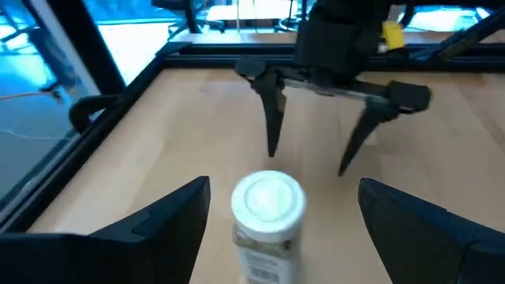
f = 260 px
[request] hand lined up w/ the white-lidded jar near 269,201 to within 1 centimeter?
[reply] nope
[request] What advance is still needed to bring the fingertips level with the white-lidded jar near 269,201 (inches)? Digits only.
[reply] 1.5
